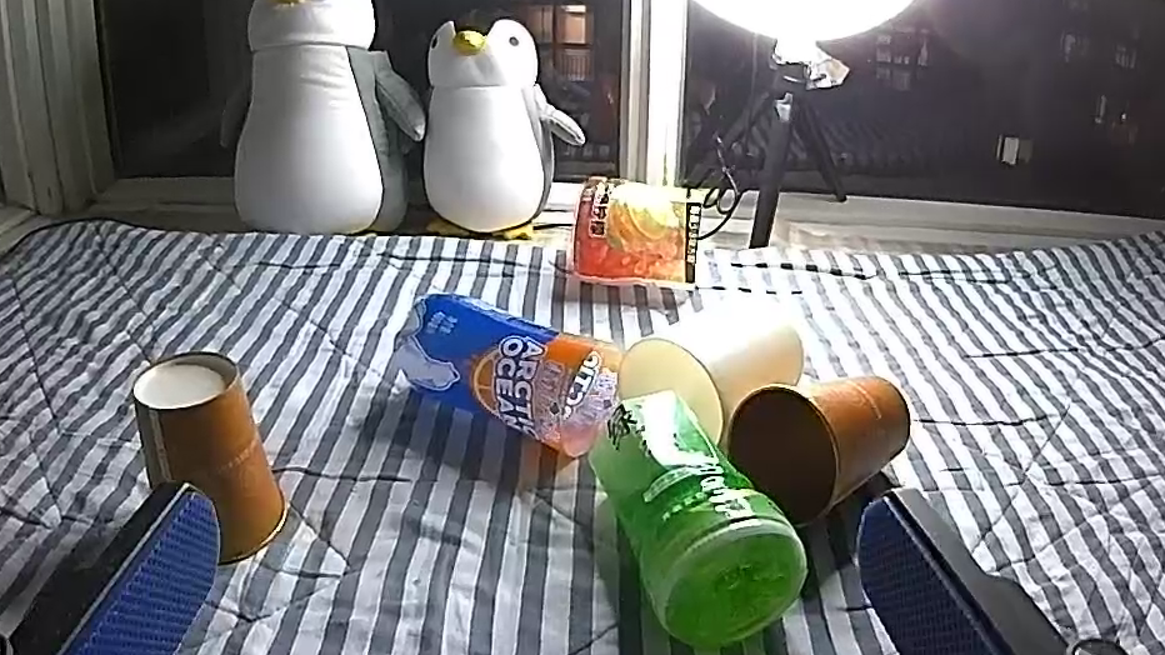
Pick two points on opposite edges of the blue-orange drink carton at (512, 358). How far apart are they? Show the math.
Actual span ≈ 5.7 cm
Edges: (487, 416), (528, 323)
Span in pixels = sqrt((528 - 487)^2 + (416 - 323)^2) = 102 px
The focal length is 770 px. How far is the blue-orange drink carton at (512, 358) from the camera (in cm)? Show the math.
Depth = focal length * actual span / span in pixels = 770 * 5.7 / 102 = 43.0 cm
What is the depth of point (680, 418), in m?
0.365
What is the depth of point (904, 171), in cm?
81.5
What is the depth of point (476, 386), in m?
0.435
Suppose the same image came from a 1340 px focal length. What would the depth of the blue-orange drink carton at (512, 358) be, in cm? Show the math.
Depth = focal length * actual span / span in pixels = 1340 * 5.7 / 102 = 74.9 cm
